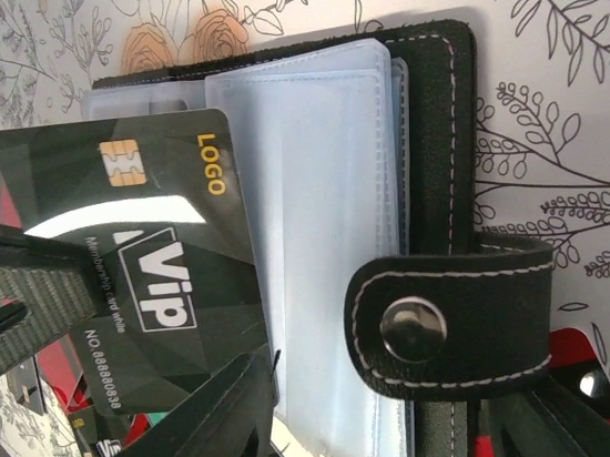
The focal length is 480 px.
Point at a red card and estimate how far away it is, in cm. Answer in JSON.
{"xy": [583, 352], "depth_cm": 8.7}
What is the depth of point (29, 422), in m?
0.317
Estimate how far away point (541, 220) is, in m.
0.088
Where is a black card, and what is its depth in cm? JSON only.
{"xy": [141, 260], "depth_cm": 12.3}
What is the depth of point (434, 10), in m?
0.094
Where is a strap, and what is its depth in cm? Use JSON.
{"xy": [454, 320], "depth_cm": 7.4}
